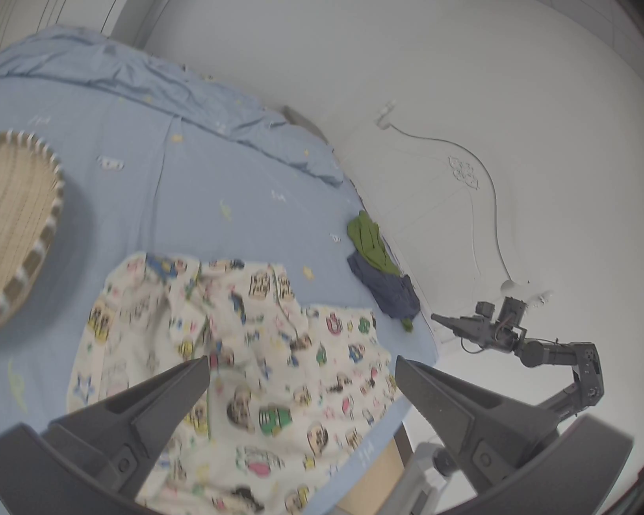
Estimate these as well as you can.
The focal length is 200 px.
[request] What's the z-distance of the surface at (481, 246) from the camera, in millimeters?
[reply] approx. 822 mm
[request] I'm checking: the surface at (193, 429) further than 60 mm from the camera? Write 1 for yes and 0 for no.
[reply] 1
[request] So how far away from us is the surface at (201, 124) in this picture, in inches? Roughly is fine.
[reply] approx. 18 in
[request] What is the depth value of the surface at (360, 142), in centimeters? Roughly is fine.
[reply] approx. 131 cm
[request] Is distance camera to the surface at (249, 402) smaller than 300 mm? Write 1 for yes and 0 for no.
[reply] 1
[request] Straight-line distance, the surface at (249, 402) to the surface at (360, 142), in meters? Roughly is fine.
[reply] approx. 1.51 m
